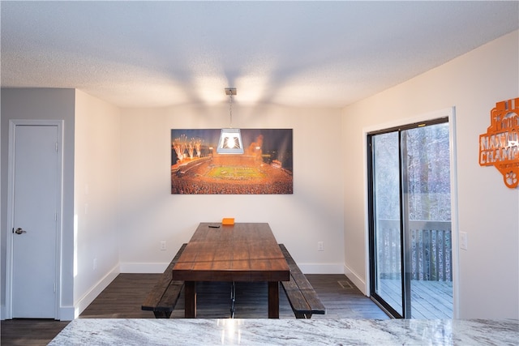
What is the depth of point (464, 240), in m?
2.111
